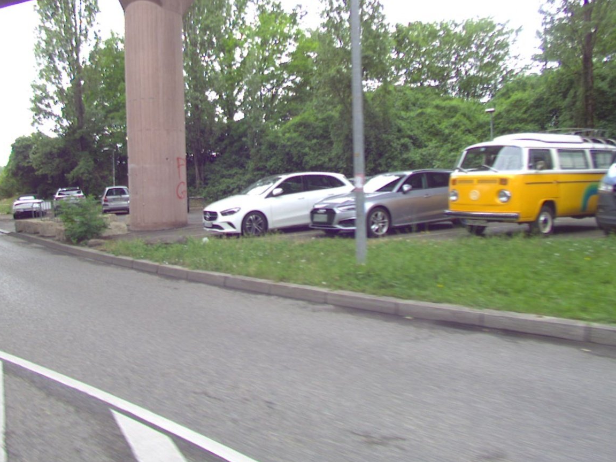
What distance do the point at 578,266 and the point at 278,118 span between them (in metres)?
30.7

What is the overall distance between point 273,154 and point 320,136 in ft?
10.8

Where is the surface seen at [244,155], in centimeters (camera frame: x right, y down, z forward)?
(-458, -522, 3766)

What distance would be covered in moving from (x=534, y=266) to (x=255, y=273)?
4075 mm

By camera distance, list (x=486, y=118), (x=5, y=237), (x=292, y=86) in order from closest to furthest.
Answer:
1. (x=5, y=237)
2. (x=486, y=118)
3. (x=292, y=86)

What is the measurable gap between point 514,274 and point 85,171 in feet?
120

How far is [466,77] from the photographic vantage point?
38379mm

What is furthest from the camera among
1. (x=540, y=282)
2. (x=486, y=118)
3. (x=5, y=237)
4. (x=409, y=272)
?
(x=486, y=118)

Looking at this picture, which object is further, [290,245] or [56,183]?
[56,183]

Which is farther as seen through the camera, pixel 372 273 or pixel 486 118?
pixel 486 118

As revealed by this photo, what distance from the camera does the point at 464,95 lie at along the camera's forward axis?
4140 cm

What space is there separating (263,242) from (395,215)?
9.85ft

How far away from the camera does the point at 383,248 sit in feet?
30.0

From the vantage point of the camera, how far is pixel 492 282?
7.53 meters

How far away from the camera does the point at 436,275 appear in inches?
313

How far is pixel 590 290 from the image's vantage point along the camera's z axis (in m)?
6.88

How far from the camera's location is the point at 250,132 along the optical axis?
109ft

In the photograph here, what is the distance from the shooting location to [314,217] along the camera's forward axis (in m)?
12.4

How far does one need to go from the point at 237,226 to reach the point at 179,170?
540 centimetres

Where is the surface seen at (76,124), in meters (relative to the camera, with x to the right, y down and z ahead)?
(-19.63, -8.74, 42.63)

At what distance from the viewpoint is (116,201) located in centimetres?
2684

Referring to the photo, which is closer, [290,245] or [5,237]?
[290,245]

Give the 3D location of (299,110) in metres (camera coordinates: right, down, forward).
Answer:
(-0.65, -8.36, 38.04)
